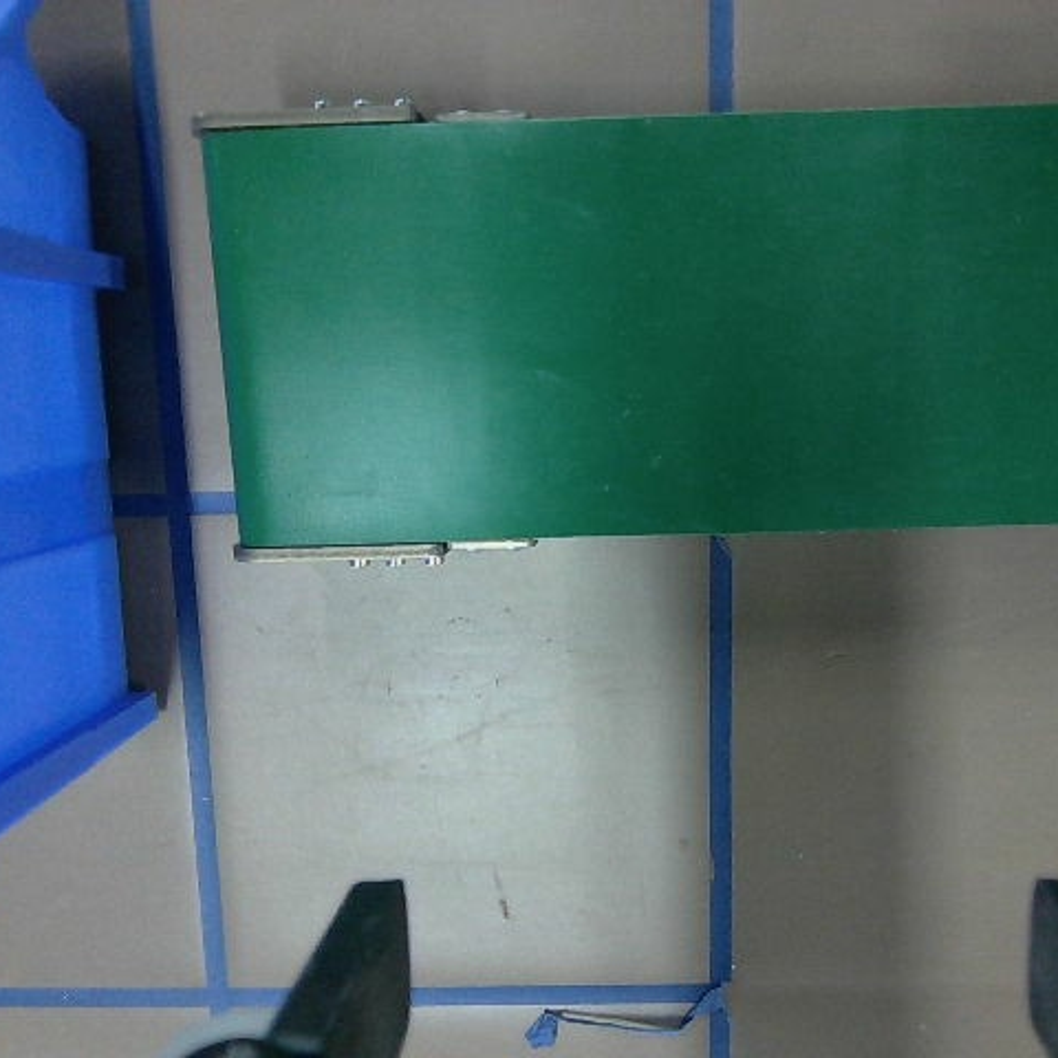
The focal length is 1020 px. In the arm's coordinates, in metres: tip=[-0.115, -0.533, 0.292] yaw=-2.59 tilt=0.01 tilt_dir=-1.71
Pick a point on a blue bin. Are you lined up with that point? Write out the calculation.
Blue bin: at (38, 704)
Going straight down, the gripper lands at: (679, 589)
Offset right in the image: about -0.247 m
Offset up in the image: about -0.027 m
Image right, in the arm's axes = (cos(yaw), sin(yaw)) = (cos(-2.59), sin(-2.59)) = (-0.852, -0.524)
Image up, in the arm's axes = (-sin(yaw), cos(yaw)) = (0.524, -0.852)
Move = offset right * image right + offset up * image up = -0.247 * (-0.852, -0.524) + (-0.027) * (0.524, -0.852) = (0.196, 0.152) m
Target = tip + move = (-0.115, -0.533) + (0.196, 0.152) = (0.081, -0.381) m
Distance to move = sqrt(0.196^2 + 0.152^2) = 0.248 m
Lined up (within 0.02 m)? 0.248 >= 0.02, so no
